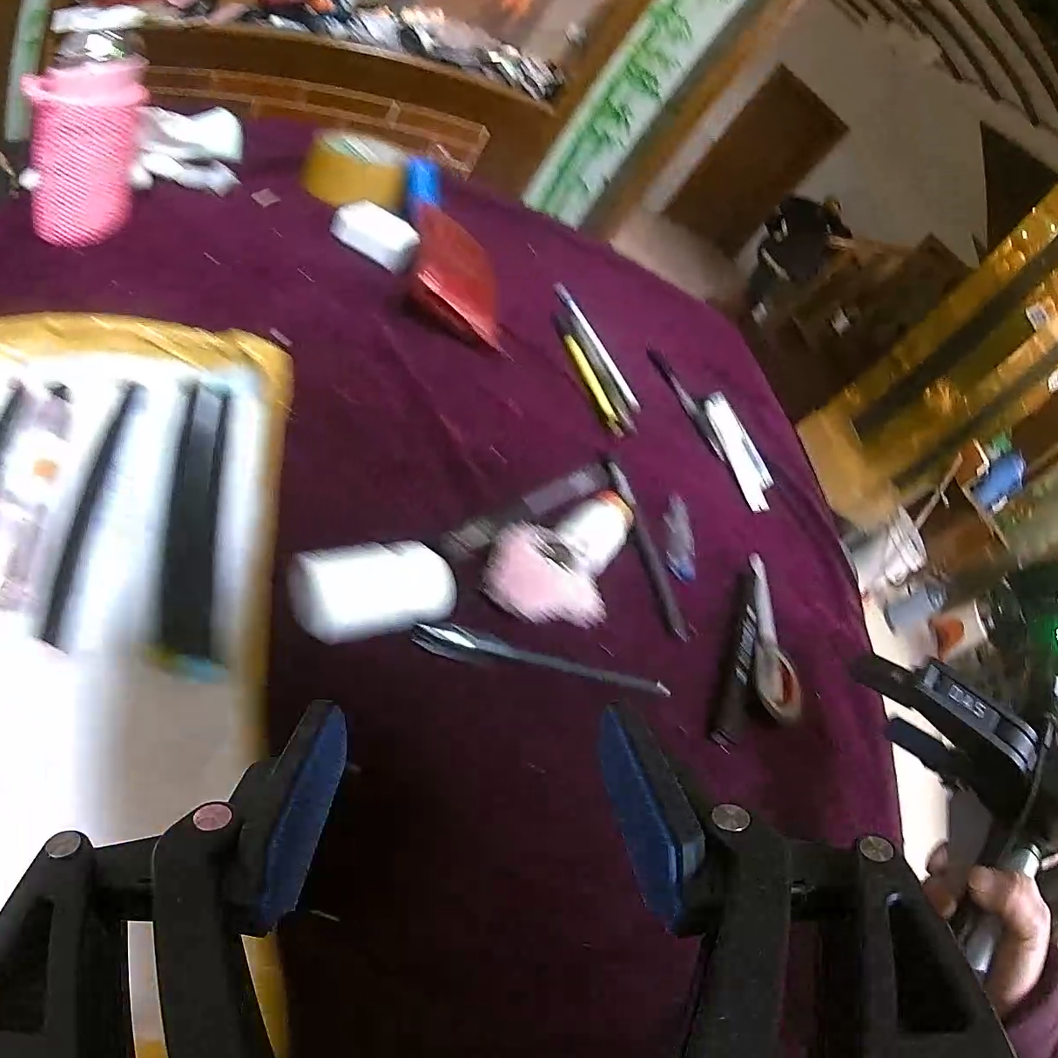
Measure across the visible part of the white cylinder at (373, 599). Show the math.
Physical size ≈ 3.6 cm
Edge pixels: (366, 545), (378, 634)
Apparent size = √((378 - 366)² + (634 - 545)²) = 90 px
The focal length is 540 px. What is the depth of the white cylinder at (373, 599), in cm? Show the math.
Distance from the camera = focal length × physical size / apparent size = 540 × 3.6 / 90 = 21.6 cm
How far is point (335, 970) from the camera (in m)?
0.155
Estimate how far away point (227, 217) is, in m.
0.323
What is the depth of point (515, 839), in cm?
21.0
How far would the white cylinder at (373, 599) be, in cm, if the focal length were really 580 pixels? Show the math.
Distance from the camera = focal length × physical size / apparent size = 580 × 3.6 / 90 = 23.2 cm
